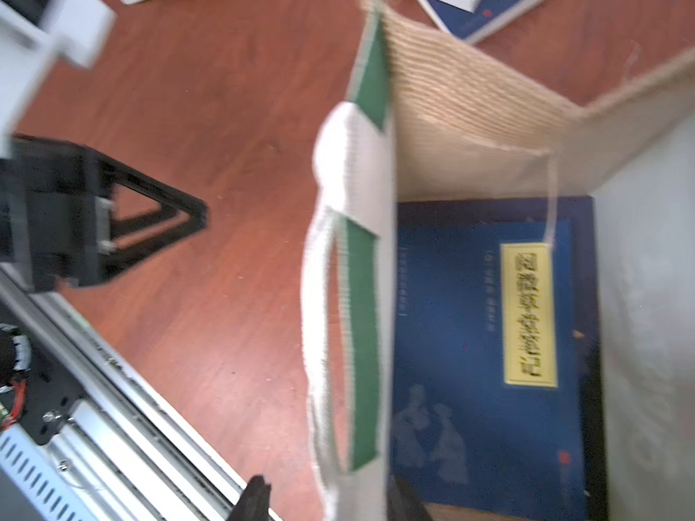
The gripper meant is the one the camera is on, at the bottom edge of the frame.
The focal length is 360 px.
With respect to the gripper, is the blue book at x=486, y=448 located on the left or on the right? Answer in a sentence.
To line up with the blue book at x=486, y=448, the gripper must shift right.

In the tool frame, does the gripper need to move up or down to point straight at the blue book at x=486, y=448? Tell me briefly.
Go down.

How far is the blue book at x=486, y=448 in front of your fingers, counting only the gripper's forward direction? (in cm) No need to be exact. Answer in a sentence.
The along-axis distance from the fingertips to the blue book at x=486, y=448 works out to 11 centimetres.

